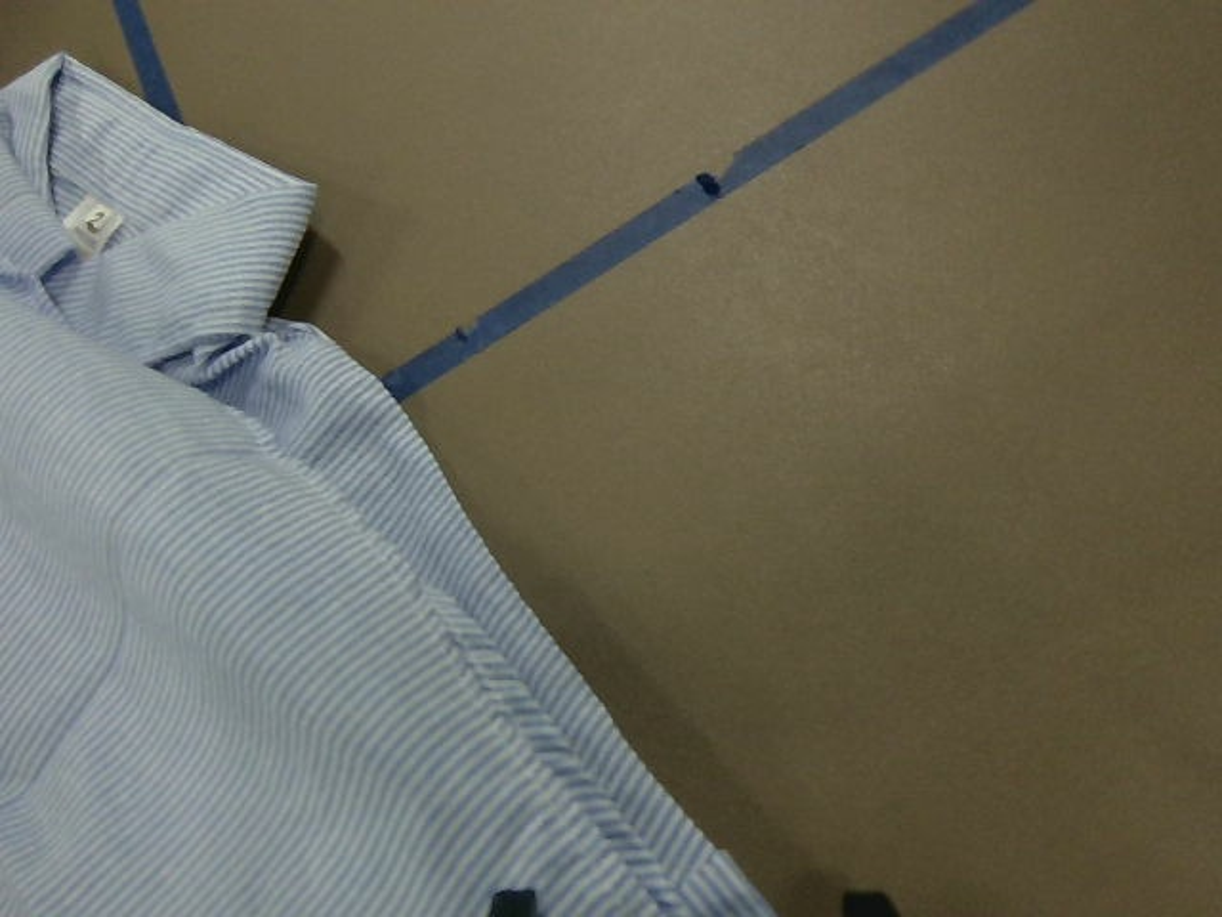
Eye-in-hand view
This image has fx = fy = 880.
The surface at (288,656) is 0.9 inches above the work surface.
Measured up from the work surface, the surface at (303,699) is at 0.8 inches.
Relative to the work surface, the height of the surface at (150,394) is 0.9 inches.
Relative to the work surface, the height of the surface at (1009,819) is 0.0 inches.
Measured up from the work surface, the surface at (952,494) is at 0.0 inches.
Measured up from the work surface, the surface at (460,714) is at 0.6 inches.
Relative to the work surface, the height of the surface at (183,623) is 0.9 inches.
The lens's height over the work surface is 7.2 inches.
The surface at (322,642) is 0.8 inches above the work surface.
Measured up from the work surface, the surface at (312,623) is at 0.9 inches.
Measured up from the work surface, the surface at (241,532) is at 1.0 inches.
